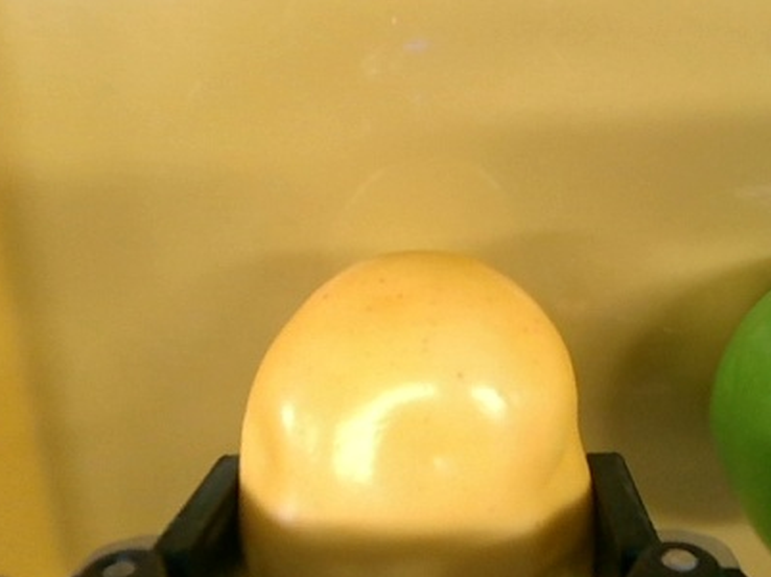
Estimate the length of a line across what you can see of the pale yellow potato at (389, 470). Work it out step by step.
True size ≈ 6.2 cm
Edges: (242, 470), (585, 470)
Size in pixels = 585 − 242 = 343 px
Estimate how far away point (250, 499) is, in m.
0.132
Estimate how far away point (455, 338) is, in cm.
12.8
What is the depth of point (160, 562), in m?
0.113
